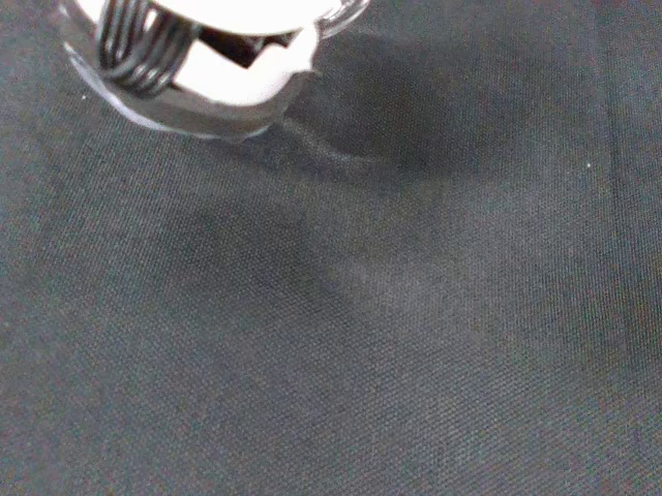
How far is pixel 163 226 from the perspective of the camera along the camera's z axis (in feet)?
0.436

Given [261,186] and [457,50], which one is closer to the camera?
[261,186]

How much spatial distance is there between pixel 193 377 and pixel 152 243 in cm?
3.0

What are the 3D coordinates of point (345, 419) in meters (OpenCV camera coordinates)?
(0.002, 0.032, 0.120)

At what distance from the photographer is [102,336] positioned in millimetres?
121

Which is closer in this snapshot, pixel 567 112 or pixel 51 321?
pixel 51 321

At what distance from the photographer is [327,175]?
14.4 centimetres

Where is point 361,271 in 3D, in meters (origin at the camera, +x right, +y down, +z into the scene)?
(0.006, 0.005, 0.134)

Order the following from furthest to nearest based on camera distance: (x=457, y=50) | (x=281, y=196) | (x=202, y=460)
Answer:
(x=457, y=50), (x=281, y=196), (x=202, y=460)

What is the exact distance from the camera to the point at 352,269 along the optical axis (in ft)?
0.440

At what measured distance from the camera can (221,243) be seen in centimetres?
13.3

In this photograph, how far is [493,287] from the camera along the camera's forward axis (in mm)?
136

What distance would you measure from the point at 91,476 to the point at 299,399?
0.126 feet

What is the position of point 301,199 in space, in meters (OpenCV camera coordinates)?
(-0.007, -0.011, 0.140)

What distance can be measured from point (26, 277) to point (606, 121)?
0.139 meters

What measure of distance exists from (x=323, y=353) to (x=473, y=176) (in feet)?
0.186

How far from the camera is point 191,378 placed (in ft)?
0.392

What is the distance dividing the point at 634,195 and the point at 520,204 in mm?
29

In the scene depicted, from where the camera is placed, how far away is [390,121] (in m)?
0.152

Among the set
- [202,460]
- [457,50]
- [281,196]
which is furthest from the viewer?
[457,50]

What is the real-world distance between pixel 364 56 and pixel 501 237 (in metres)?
0.058

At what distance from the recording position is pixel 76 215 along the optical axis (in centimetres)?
13.2

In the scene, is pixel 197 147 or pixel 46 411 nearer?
pixel 46 411
